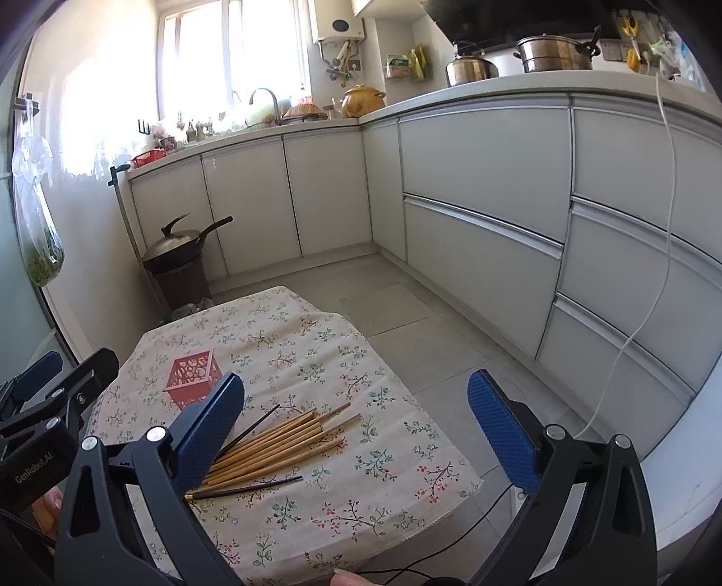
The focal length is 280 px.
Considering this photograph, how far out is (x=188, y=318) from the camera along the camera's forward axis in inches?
25.22

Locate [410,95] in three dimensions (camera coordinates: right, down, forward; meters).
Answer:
(0.341, -1.292, 1.398)

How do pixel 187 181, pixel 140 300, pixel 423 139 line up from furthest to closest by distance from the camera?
pixel 187 181 → pixel 140 300 → pixel 423 139

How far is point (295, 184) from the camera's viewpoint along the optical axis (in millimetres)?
1264

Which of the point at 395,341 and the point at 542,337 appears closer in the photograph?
the point at 542,337

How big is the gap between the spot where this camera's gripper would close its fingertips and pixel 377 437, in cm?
25.6

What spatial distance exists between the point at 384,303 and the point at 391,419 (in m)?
0.79

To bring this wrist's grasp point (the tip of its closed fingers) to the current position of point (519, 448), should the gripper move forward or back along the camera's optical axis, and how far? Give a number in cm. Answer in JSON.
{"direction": "back", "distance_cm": 6.2}

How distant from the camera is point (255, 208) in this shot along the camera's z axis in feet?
4.08

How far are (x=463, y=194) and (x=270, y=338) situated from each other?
65.6cm

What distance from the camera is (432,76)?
49.57 inches

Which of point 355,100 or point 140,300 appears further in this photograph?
point 355,100

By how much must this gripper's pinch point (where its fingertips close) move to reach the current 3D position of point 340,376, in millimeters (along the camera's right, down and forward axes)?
(-27, 91, 315)

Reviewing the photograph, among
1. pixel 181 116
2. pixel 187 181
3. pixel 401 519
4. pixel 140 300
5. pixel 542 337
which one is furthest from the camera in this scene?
pixel 181 116

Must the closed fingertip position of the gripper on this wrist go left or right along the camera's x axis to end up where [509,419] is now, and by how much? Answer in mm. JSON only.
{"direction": "right", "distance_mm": 50}

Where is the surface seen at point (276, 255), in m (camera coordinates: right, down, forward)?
(-0.419, -0.226, 1.401)

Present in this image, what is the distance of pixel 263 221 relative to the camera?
50.83 inches

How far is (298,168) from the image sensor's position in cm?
123.1

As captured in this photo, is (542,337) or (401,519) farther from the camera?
(542,337)

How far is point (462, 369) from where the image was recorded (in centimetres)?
76.6

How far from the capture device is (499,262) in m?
0.68

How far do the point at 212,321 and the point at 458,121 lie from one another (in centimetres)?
84.9

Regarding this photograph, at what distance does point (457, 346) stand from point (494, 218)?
0.42 metres

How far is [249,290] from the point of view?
1.36m

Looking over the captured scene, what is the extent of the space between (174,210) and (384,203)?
1.03m

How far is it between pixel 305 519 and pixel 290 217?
1308 mm

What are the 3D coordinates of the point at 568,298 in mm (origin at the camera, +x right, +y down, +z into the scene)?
(467, 0, 484)
